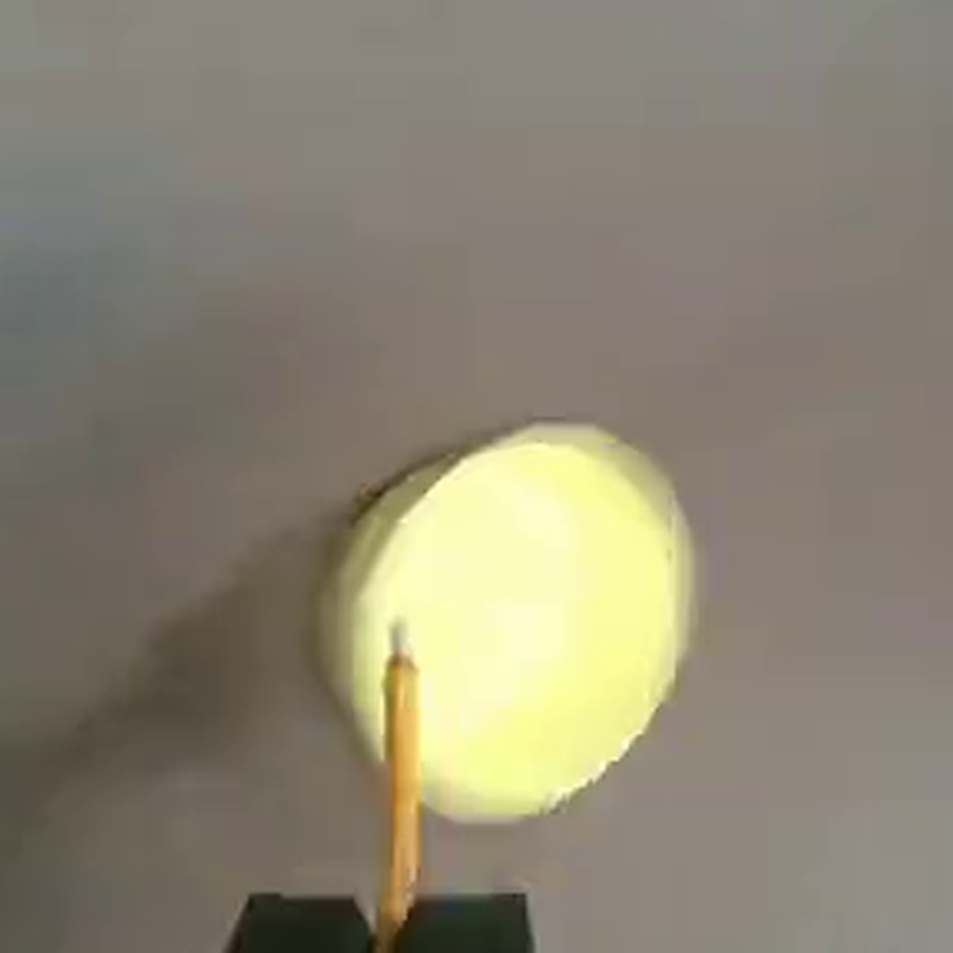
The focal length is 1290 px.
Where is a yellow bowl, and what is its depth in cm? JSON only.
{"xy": [531, 557], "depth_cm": 44.1}
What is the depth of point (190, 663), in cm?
38.5
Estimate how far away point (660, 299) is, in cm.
45.8
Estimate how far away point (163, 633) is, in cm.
37.9
